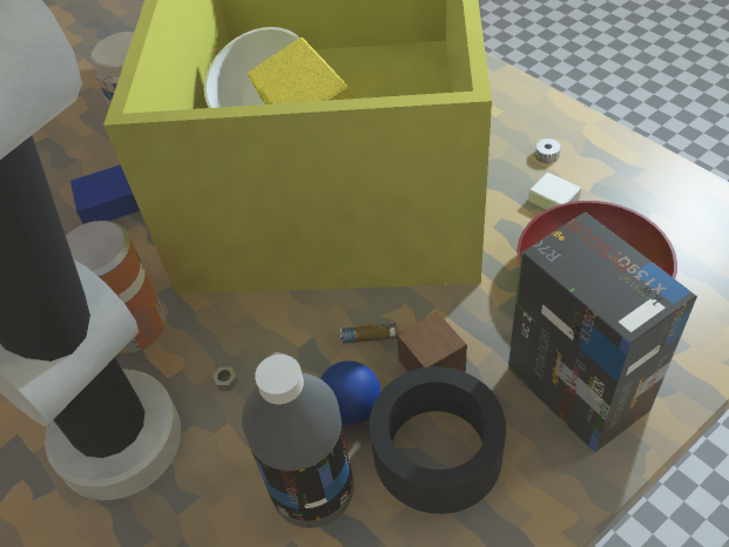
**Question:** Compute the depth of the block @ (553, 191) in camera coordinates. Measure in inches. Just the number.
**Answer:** 31.9

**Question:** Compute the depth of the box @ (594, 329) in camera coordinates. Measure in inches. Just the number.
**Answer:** 21.8

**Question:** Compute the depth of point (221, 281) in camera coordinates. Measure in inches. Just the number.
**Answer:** 30.2

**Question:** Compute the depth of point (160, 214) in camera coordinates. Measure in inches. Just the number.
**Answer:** 27.3

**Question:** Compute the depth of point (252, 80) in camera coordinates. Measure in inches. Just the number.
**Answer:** 29.9

